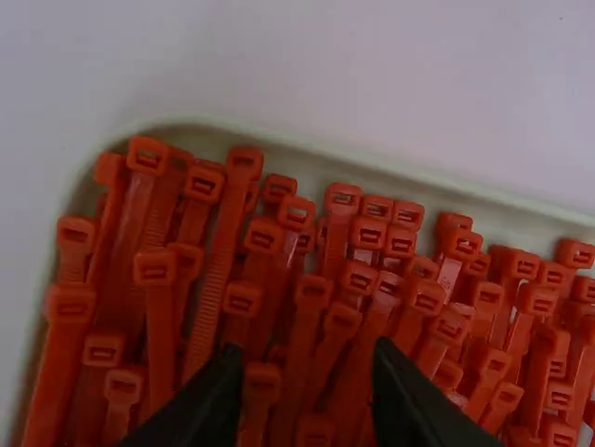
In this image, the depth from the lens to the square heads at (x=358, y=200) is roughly 10.4 centimeters.
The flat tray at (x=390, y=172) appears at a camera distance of 10.3 centimeters.
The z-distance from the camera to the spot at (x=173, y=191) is 9.5 centimeters.
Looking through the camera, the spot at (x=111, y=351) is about 9.1 centimeters away.
